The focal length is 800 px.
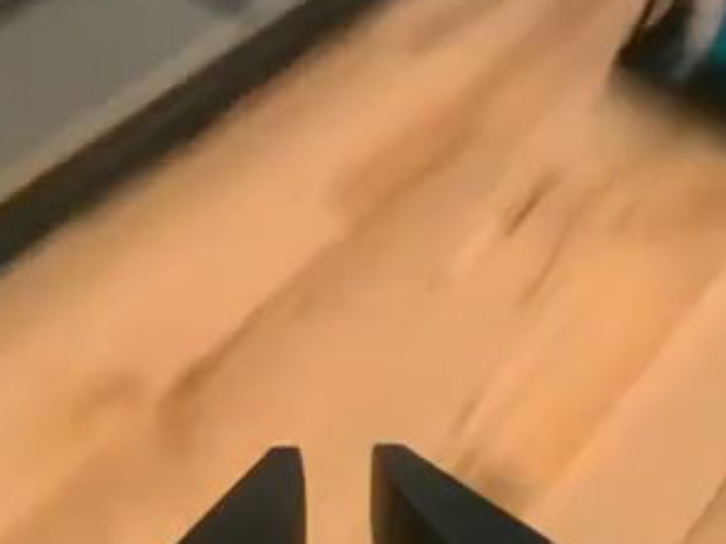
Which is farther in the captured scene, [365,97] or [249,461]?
[365,97]

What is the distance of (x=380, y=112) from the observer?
1.331 ft

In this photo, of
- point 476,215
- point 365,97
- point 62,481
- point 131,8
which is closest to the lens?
point 62,481

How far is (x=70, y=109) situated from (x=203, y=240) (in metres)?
1.494

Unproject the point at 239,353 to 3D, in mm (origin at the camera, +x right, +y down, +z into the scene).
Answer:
(-49, 32, 312)

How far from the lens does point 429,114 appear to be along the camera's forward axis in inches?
16.00

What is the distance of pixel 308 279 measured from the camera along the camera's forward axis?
1.108 feet

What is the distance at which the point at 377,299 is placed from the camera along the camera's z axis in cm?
33.3

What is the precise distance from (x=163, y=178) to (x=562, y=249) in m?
0.182

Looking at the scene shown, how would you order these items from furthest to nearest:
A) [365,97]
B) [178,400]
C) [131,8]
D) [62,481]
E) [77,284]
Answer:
[131,8] > [365,97] > [77,284] > [178,400] > [62,481]

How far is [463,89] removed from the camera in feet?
1.377

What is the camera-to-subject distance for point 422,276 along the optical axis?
1.124 feet

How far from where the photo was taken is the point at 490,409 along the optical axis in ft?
0.997

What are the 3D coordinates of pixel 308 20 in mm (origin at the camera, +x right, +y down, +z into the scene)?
(-30, -133, 434)

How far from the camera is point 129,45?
1833 millimetres

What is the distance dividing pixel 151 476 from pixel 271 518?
215mm

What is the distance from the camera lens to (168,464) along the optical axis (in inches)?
11.01

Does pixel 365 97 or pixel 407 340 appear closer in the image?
pixel 407 340

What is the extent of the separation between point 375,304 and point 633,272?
0.111 meters

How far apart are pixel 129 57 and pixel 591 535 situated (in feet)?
5.715

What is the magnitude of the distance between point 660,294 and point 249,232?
174 mm

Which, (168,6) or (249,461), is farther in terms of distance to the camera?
(168,6)

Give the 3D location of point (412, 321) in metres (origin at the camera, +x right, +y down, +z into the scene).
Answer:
(0.019, 0.020, 0.327)
